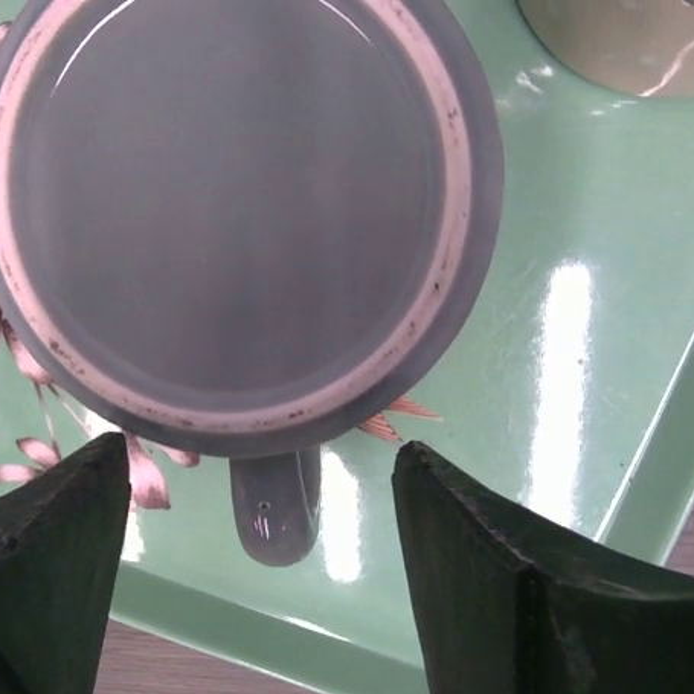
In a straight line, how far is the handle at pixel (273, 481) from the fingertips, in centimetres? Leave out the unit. 0.7
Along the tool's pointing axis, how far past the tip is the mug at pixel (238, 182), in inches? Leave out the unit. 1.0
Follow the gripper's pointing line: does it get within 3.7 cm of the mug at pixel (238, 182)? No.
